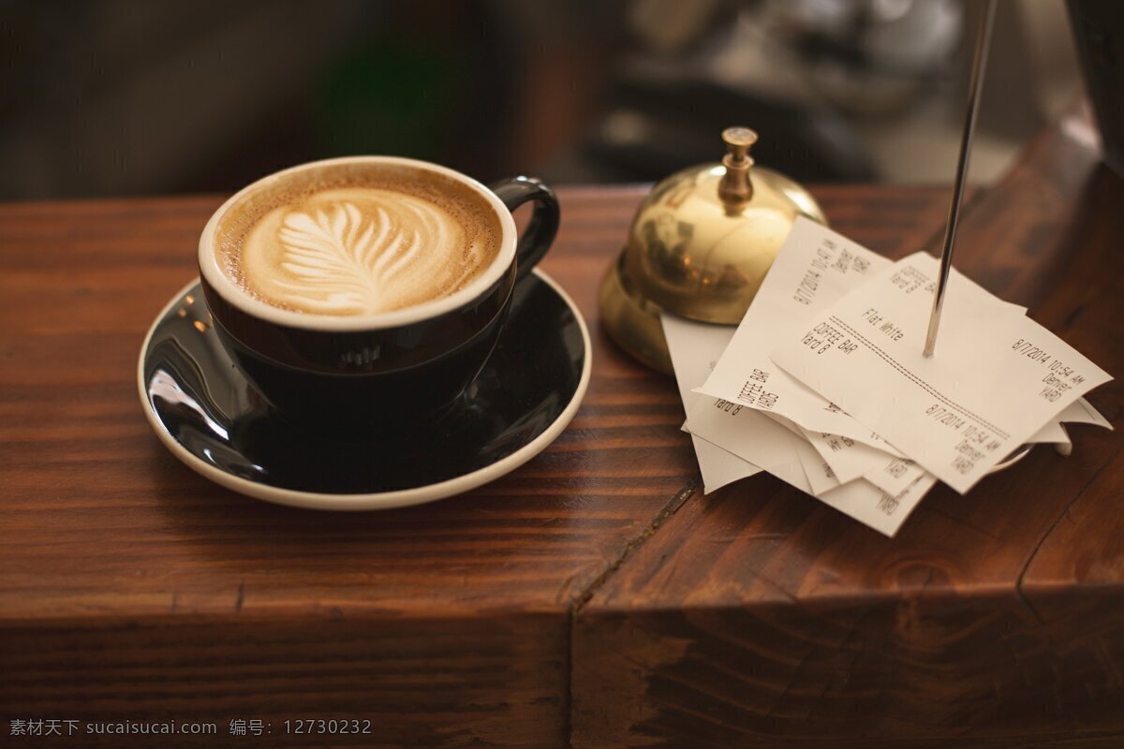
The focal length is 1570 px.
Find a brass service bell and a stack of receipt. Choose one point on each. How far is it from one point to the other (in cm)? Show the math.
Brass service bell: pixel (701, 248), depth ≈ 54.5 cm
Stack of receipt: pixel (872, 379), depth ≈ 50.6 cm
Gap in the image plane ≈ 6.9 cm
Depth gap = 54.5 − 50.6 = 3.9 cm
Distance = √(gap in the image plane² + depth gap²) = √(6.9² + 3.9²) = 7.9 cm
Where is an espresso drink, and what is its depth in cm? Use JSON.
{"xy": [358, 240], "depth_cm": 52.5}
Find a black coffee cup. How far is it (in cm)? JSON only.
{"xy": [384, 342], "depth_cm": 48.0}
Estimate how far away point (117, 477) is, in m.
0.518
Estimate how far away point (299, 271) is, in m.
0.511
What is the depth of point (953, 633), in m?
0.481
